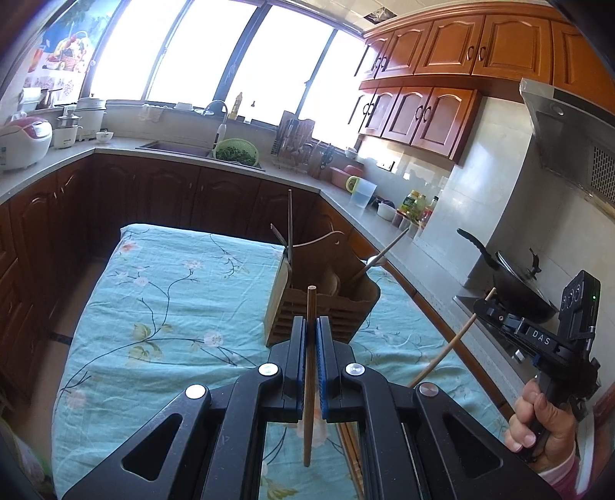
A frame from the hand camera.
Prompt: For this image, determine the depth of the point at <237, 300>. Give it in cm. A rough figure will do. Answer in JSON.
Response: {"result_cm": 45}

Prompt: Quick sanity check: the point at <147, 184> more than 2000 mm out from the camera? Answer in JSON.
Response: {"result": false}

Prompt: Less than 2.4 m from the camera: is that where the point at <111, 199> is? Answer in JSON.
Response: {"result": true}

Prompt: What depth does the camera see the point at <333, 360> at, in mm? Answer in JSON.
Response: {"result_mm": 84}

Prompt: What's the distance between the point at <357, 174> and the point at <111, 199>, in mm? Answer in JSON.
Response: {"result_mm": 2064}

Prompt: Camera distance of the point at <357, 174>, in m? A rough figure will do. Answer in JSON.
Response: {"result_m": 2.15}

